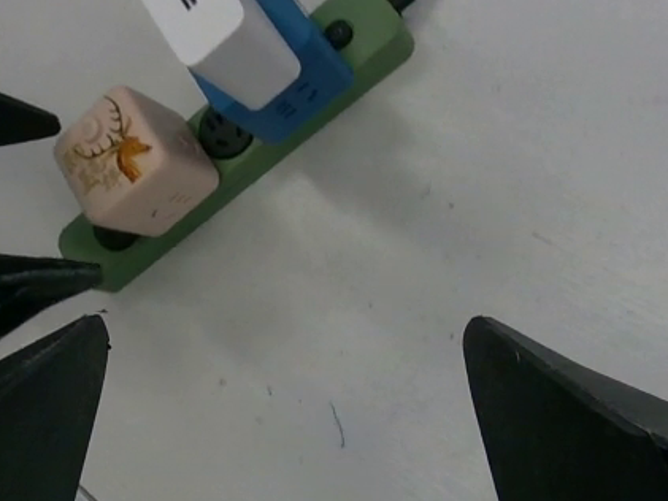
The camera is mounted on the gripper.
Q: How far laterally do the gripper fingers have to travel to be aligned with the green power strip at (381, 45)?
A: right: 4.8 centimeters
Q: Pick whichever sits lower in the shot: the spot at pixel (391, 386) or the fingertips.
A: the spot at pixel (391, 386)
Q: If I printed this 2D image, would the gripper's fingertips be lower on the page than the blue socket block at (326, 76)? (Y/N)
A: Y
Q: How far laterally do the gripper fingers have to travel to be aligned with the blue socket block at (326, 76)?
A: right: 1.8 centimeters
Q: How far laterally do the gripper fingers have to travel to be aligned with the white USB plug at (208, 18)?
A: left: 2.9 centimeters
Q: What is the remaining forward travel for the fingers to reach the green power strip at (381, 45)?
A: 20.9 centimeters
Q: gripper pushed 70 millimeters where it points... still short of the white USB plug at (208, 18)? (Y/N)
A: Y
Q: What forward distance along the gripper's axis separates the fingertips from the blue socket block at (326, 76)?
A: 18.1 centimeters
